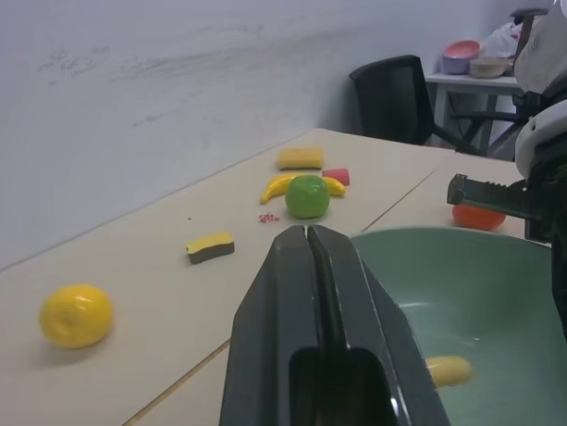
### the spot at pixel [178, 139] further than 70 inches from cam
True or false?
False.

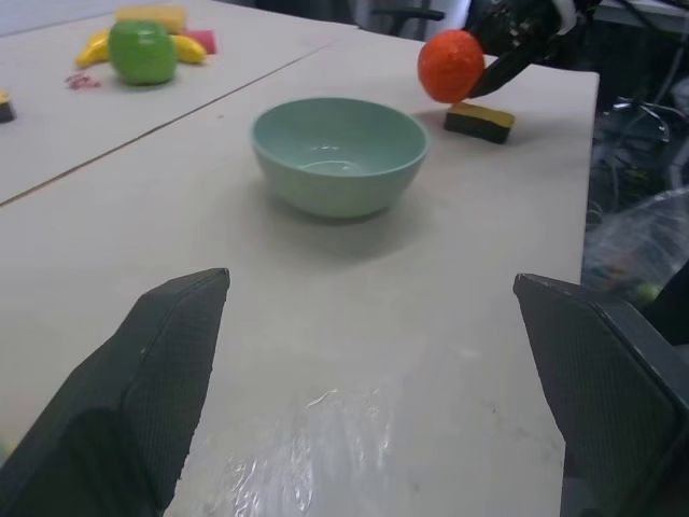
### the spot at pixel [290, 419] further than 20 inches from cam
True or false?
False.

